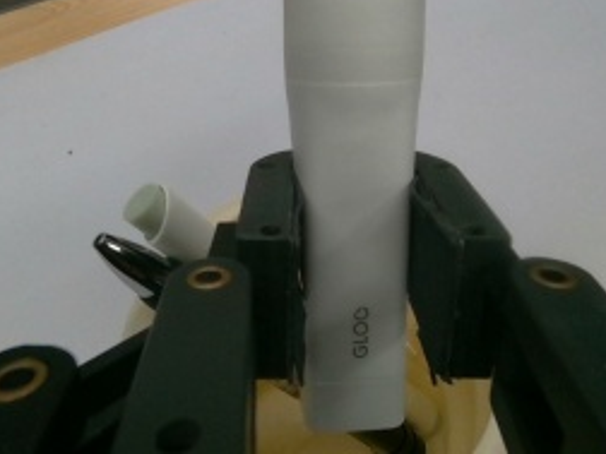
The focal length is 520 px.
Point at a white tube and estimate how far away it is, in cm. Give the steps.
Position in the image: (179, 231)
Endpoints: (152, 246), (186, 205)
Span in the image = √((186 − 152)² + (246 − 205)²) = 53 px
Real span ≈ 1.1 cm
Distance from the camera = focal length × real span ÷ span in the image = 520 × 1.1 ÷ 53 = 10.8 cm
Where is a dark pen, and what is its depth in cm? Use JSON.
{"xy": [143, 267], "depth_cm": 11.2}
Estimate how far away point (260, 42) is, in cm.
35.5
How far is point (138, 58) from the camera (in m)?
0.341
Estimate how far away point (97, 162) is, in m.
0.285
